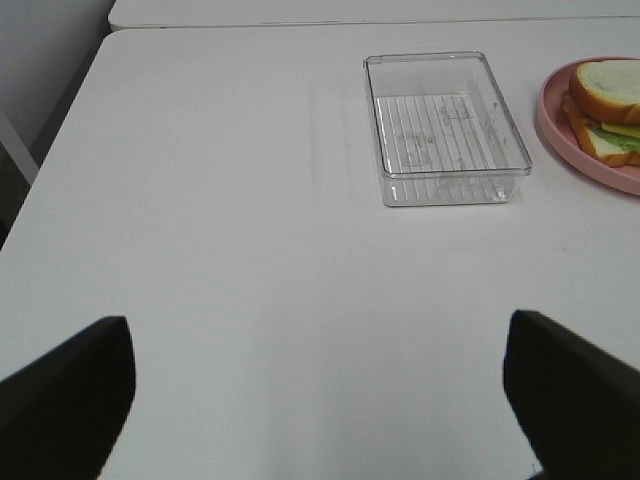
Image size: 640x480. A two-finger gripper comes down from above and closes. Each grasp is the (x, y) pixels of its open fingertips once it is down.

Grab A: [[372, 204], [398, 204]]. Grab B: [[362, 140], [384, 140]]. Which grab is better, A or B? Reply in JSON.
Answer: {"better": "B", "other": "finger_hits_object"}

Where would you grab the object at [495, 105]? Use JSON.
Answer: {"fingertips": [[477, 136], [518, 125]]}

